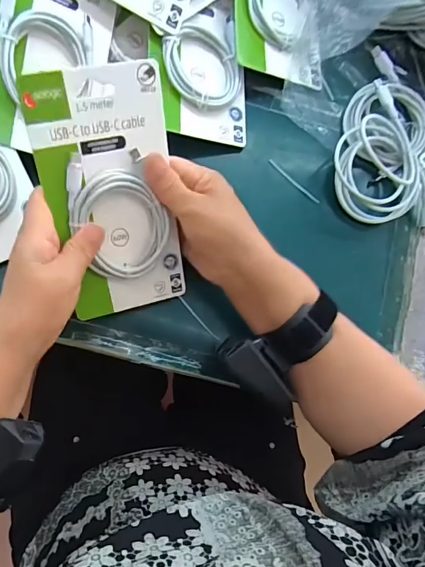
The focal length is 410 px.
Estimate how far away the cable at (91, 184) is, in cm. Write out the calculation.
Edges: (86, 66), (119, 312)
Actual span ≈ 19.4 cm
Span in the image = sqrt((119 - 86)^2 + (312 - 66)^2) = 248 px
Distance = focal length * actual span / span in the image = 410 * 19.4 / 248 = 32.1 cm
